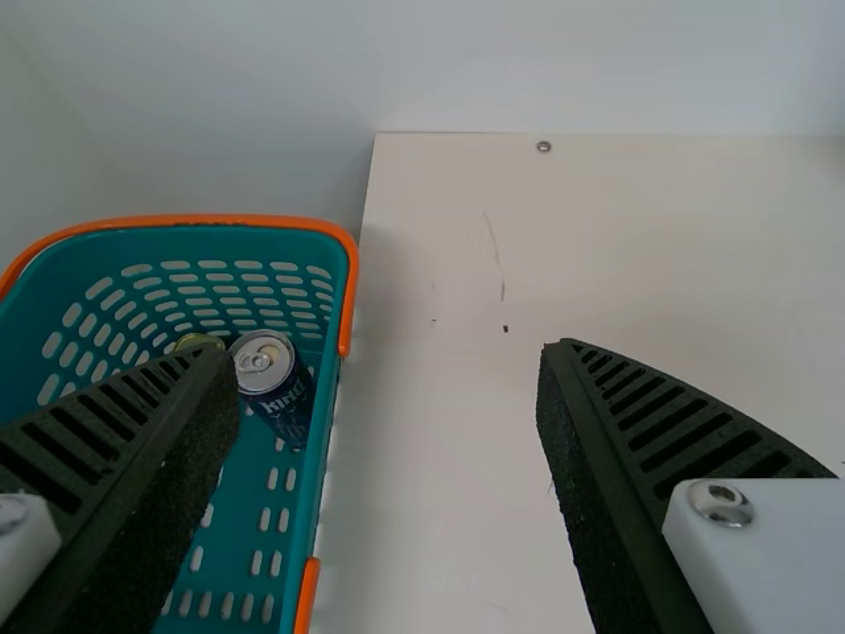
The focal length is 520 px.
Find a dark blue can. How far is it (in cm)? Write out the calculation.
Position in the image: (280, 388)
Edge pixels: (250, 405), (308, 372)
Size in pixels = √((308 − 250)² + (405 − 372)²) = 67 px
Actual size ≈ 5.1 cm
Distance = focal length × actual size ÷ size in pixels = 520 × 5.1 ÷ 67 = 39.6 cm
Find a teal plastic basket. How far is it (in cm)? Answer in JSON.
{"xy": [34, 355], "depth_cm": 39.0}
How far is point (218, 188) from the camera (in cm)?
60.4
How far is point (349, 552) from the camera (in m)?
0.337
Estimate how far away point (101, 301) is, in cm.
45.1
